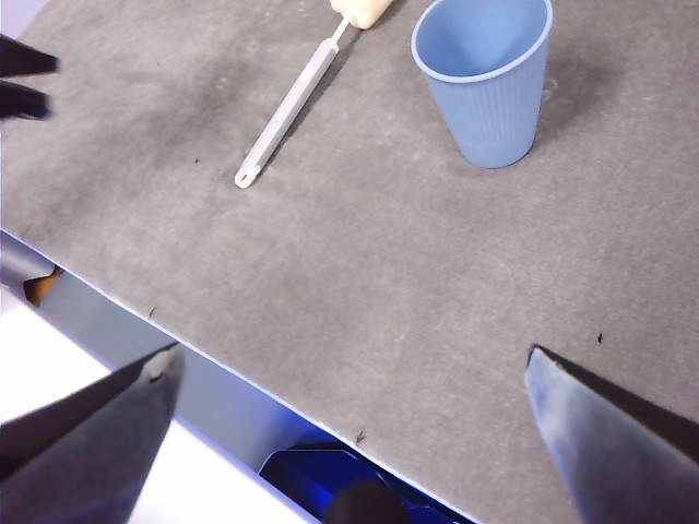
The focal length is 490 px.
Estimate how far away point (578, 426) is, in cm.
10.8
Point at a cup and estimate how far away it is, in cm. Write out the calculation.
Location: (487, 88)
Opposite edges: (427, 84), (544, 84)
Span in pixels = 544 − 427 = 117 px
True span ≈ 7.4 cm
Distance = focal length × true span ÷ span in pixels = 490 × 7.4 ÷ 117 = 31.0 cm
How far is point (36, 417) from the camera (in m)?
0.088
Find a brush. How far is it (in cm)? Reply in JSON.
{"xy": [289, 108], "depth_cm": 46.5}
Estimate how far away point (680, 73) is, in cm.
35.3
